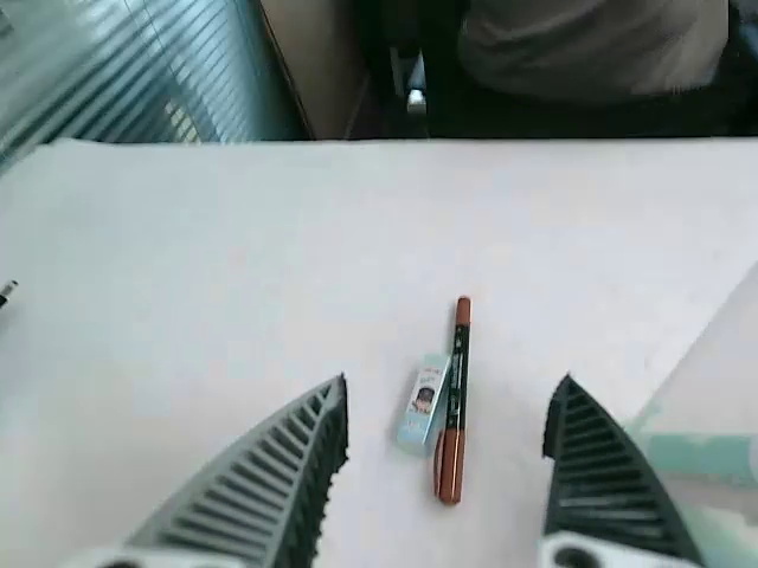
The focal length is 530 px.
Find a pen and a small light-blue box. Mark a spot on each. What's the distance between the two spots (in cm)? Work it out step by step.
Pen: pixel (451, 443), depth ≈ 29.3 cm
Small light-blue box: pixel (415, 428), depth ≈ 29.8 cm
Difference across the image ≈ 2.1 cm
Depth difference = 29.8 - 29.3 = 0.5 cm
Straight-line distance = sqrt(difference across the image^2 + depth difference^2) = sqrt(2.1^2 + 0.5^2) = 2.2 cm
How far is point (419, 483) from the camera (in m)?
0.29
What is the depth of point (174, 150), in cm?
54.7
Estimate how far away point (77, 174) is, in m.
0.54
